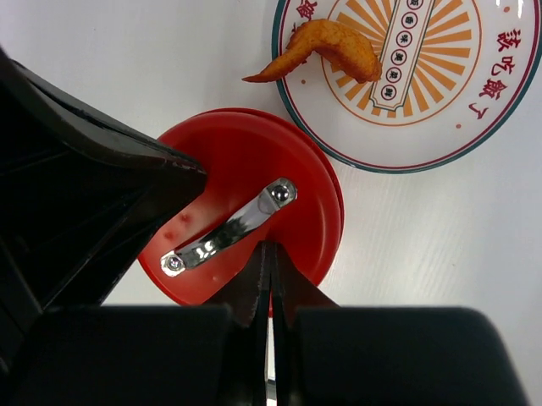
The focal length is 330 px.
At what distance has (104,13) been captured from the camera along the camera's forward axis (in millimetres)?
291

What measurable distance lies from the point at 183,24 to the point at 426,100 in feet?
0.710

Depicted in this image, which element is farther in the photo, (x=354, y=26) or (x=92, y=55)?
(x=92, y=55)

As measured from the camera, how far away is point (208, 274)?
0.517 feet

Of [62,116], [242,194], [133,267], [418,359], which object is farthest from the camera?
[133,267]

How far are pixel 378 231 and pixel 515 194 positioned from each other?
4.65 inches

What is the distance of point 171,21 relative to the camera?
286 millimetres

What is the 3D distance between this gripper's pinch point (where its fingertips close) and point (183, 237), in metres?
0.042

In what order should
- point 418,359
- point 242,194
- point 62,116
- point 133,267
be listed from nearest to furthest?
point 418,359, point 62,116, point 242,194, point 133,267

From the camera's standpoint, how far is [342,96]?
0.912 ft

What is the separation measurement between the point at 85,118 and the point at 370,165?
0.235 meters

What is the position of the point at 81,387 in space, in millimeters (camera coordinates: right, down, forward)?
(-18, 16, 30)

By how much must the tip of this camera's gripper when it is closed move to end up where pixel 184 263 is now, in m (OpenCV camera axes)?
(-0.039, 0.006, 0.001)

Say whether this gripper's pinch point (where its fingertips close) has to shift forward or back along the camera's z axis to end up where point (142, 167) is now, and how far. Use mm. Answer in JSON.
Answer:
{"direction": "back", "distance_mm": 55}

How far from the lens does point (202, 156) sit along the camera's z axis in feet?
0.479

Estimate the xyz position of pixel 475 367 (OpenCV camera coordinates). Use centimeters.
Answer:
(1.9, 1.5, 3.0)

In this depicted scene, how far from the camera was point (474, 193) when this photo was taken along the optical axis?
0.937 feet

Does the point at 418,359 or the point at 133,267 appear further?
the point at 133,267

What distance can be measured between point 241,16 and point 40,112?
0.264 m

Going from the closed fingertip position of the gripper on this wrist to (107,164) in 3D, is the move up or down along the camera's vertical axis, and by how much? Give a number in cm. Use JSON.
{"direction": "up", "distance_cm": 3.0}

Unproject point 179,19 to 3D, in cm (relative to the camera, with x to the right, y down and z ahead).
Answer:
(-8.3, -16.2, 28.5)

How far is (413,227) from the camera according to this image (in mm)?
299

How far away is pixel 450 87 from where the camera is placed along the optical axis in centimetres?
26.5

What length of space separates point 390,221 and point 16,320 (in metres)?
0.280

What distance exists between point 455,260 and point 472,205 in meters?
0.053

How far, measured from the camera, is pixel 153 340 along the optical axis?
3.2 cm

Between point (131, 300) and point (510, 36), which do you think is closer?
point (510, 36)
